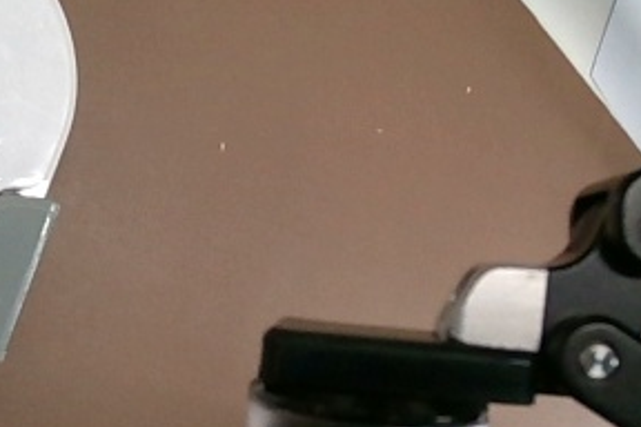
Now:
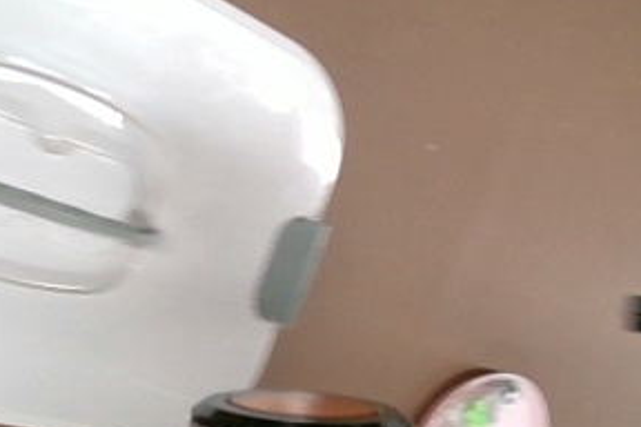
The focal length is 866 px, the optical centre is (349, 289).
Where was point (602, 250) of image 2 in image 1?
[429, 280]
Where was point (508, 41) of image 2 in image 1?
[312, 23]
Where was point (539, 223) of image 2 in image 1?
[358, 246]
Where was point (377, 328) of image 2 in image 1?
[161, 376]
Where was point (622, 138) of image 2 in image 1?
[444, 151]
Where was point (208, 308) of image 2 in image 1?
out of view
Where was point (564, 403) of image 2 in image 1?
out of view
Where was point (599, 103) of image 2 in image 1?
[419, 108]
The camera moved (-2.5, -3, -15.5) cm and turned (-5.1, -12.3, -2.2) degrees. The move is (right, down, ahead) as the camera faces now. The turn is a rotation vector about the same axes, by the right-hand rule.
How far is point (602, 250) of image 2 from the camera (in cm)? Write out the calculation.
Match in image 1: (429, 280)
Lens distortion: small
Without the rotation = (429, 280) rotated by (5.1, 12.3, 2.2) degrees = (626, 207)
Parallax in y = 207 − 250 = -43 px
Pixels from centre = 207 − 289 = -82 px
Depth = (focal length × move down − pixels from centre × move ahead) / parallax = (866 × (-3) − (-82) × (-15.5)) / (-43) = (-2598 − 1271) / (-43) = -3869 / (-43) = 90.0 cm
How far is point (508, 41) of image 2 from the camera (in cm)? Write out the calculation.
Match in image 1: (312, 23)
Lens distortion: small
Without the rotation = (312, 23) rotated by (5.1, 12.3, 2.2) degrees = (514, -67)
Parallax in y = -67 − 41 = -108 px
Pixels from centre = -67 − 289 = -356 px
Depth = (focal length × move down − pixels from centre × move ahead) / parallax = (866 × (-3) − (-356) × (-15.5)) / (-108) = (-2598 − 5518) / (-108) = -8116 / (-108) = 75.1 cm
